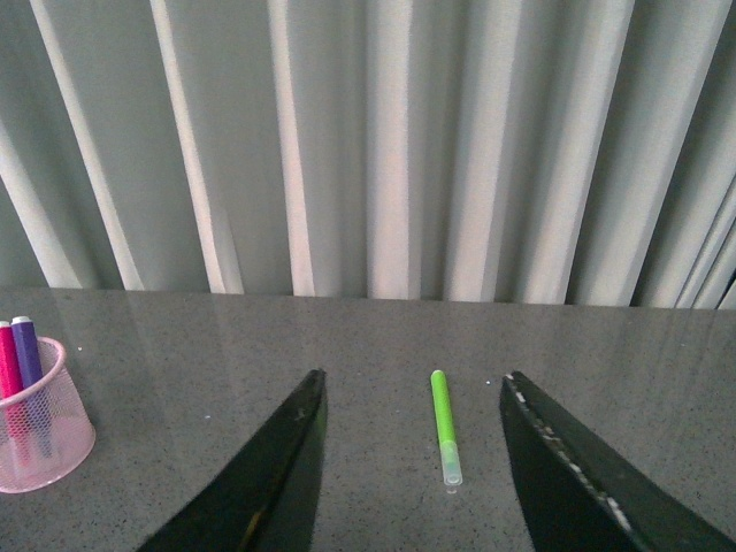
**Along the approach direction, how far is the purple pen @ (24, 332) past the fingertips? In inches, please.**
9.2 in.

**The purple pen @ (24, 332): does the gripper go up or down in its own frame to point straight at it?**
It's down in the gripper's frame.

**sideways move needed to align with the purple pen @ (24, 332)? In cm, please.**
30.0 cm left, more or less.

